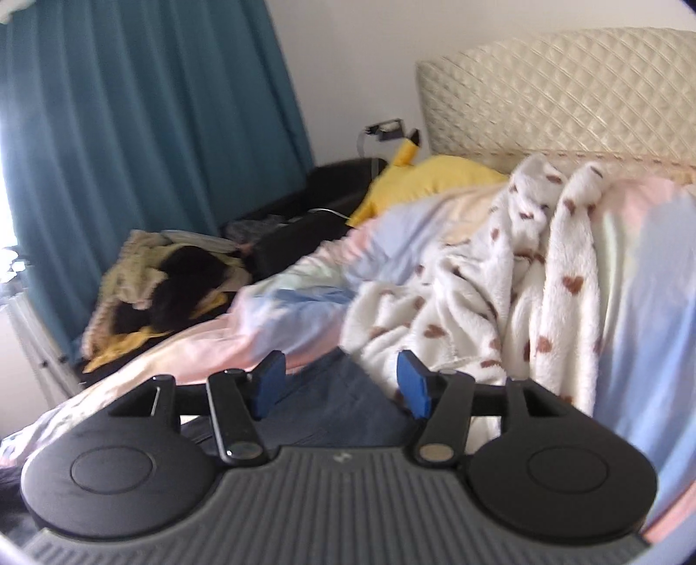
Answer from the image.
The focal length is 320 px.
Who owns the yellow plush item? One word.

Unknown

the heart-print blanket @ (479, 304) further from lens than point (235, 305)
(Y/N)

N

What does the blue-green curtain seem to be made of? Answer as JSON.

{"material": "fabric"}

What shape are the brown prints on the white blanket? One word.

Hearts

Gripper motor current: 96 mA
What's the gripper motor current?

It's 96 mA.

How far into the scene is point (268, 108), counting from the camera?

approximately 1.59 m

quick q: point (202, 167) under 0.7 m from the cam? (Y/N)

N

